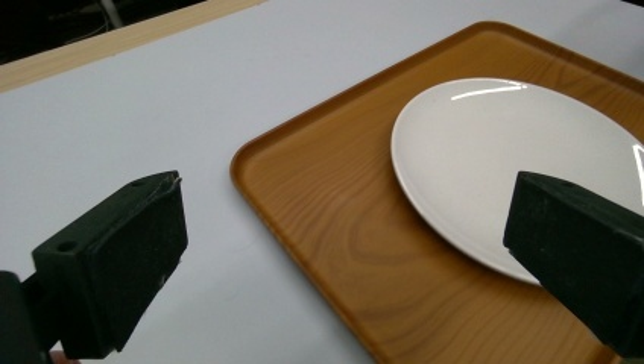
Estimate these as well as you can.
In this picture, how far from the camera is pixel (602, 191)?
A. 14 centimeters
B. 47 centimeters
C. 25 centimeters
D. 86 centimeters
C.
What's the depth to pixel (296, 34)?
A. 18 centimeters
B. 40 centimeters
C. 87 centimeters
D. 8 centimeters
B.
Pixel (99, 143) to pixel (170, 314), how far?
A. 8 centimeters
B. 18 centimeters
B.
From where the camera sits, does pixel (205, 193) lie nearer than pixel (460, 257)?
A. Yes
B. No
B.
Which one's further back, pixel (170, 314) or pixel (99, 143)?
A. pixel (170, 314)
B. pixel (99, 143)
B.
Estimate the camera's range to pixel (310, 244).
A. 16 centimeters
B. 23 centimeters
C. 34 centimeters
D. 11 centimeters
B.
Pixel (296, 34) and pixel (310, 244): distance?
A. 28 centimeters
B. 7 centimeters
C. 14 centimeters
A.
